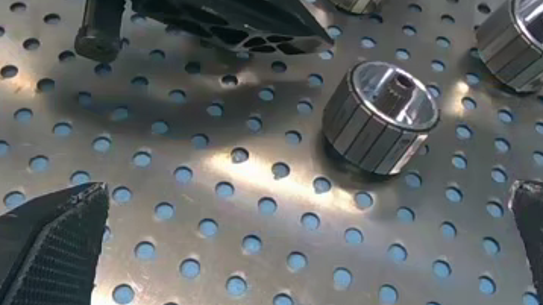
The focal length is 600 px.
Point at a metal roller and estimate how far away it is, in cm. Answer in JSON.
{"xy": [381, 111], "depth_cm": 22.2}
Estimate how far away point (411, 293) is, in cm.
21.7
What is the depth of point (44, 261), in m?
0.077
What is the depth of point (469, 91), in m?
0.285
